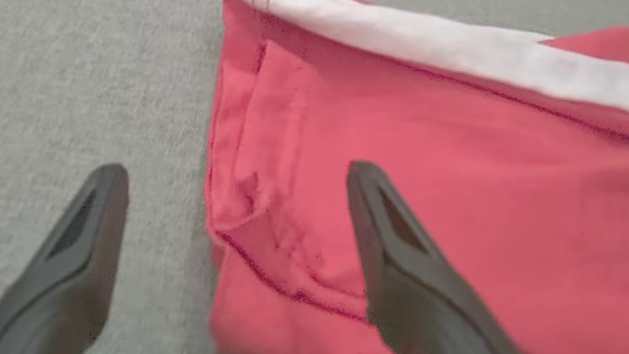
1. I want to know how far the surface at (46, 53) is from the camera. Use meters.
0.170 meters.
2. How much extra depth does the surface at (434, 109) have over the surface at (95, 264) (meters)?
0.100 meters.
3. Tell me how far into the scene the surface at (298, 231) sits, measured from the camera. Use meters.
0.139 meters.
4. Looking at this photo, would you say the surface at (527, 93) is nearer to the camera than the surface at (65, 299)? True or false?
False.
5. Need depth of the surface at (105, 77) from the camera. Use meters.
0.169 meters.
6. Estimate, in the real 3D scene, the distance from the surface at (298, 231) to the surface at (434, 109). Use meters.
0.067 meters.
